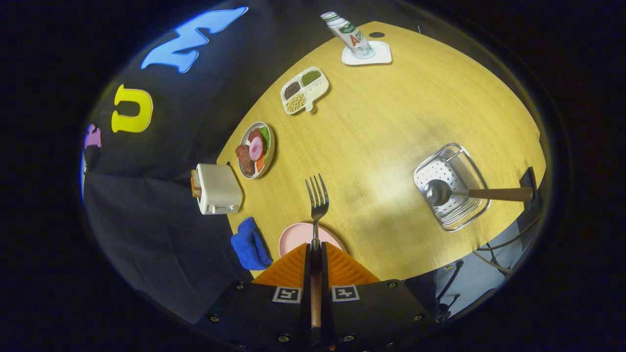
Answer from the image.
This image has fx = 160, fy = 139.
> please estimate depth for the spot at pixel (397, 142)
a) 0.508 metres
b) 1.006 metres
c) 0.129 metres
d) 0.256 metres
d) 0.256 metres
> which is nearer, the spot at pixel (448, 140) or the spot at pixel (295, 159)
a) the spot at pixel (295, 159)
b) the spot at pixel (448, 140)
b) the spot at pixel (448, 140)
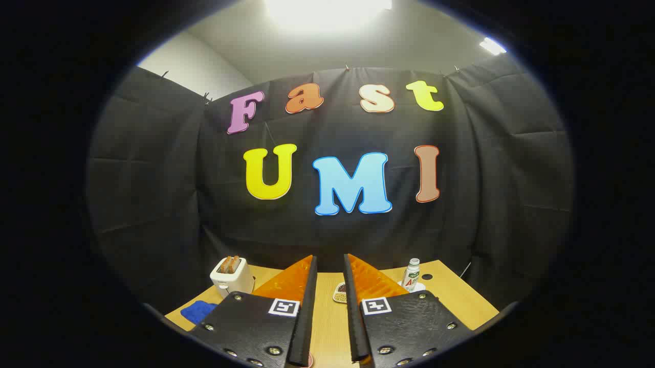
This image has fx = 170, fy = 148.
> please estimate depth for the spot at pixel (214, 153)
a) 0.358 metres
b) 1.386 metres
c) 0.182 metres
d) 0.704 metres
d) 0.704 metres
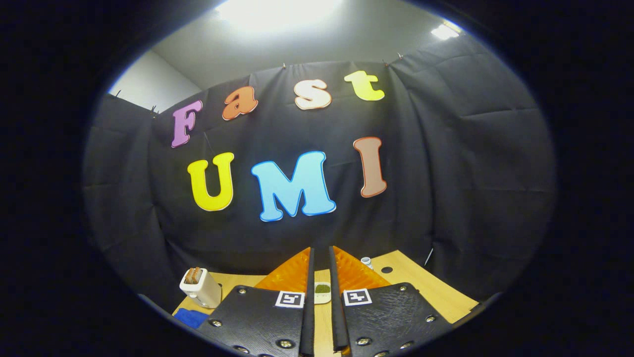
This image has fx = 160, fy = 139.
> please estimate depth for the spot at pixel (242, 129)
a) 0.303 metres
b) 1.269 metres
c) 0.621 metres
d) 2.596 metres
c) 0.621 metres
